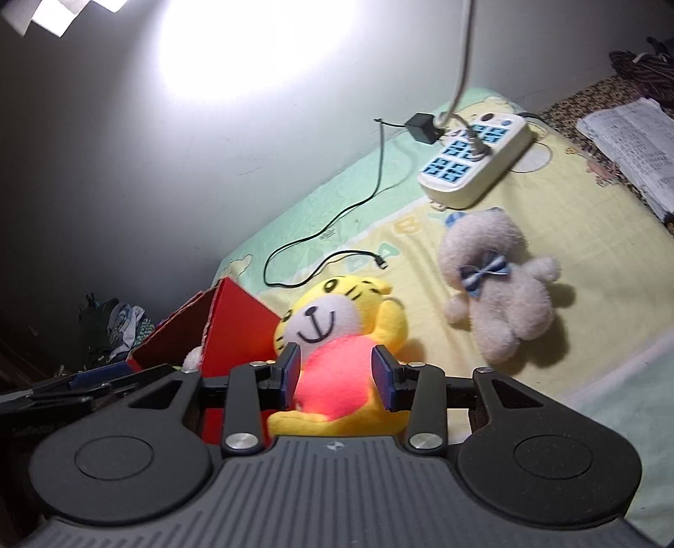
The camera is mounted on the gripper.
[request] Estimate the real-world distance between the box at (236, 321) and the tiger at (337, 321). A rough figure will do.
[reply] About 12 cm.
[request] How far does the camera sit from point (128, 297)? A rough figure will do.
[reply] About 93 cm.
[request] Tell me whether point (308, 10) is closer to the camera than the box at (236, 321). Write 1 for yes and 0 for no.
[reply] 0
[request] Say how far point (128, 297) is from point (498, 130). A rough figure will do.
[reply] About 116 cm.
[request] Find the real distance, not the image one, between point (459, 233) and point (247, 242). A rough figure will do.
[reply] About 62 cm.
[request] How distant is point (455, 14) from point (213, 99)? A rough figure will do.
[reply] About 52 cm.
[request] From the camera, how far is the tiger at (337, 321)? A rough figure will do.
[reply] About 27 cm.
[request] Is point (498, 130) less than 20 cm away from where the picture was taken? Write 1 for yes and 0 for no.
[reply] 0
